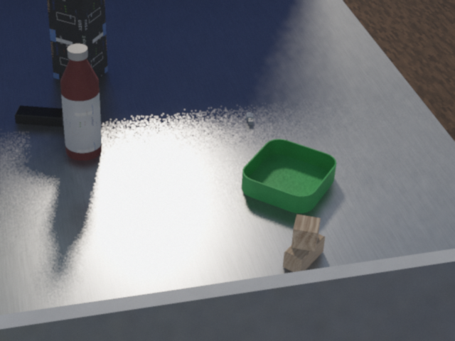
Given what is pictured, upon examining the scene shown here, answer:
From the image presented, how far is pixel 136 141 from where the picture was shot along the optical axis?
149.9 cm

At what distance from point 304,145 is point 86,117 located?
34.7 cm

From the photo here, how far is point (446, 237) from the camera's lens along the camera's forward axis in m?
1.33

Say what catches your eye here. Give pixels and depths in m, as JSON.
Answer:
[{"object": "bottle", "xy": [81, 106], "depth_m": 1.390}, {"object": "tray", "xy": [288, 175], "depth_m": 1.434}]

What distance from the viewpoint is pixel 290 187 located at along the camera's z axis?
1.41 metres

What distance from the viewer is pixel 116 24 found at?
183.2cm

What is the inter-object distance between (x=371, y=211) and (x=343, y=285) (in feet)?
1.28

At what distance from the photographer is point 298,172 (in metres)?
1.44

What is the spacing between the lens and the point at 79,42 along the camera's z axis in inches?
62.19

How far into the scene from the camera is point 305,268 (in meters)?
1.26

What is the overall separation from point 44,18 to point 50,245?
707 mm

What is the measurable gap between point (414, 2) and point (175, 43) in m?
1.85

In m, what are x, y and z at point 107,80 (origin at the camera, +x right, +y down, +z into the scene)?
(-0.218, -0.164, 1.653)

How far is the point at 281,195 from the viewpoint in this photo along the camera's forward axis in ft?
4.45

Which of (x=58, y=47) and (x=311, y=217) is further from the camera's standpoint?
(x=58, y=47)

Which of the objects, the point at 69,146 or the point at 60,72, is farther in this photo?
the point at 60,72

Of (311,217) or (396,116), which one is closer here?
(311,217)

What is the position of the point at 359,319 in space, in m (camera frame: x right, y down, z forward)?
(0.151, 0.171, 1.040)
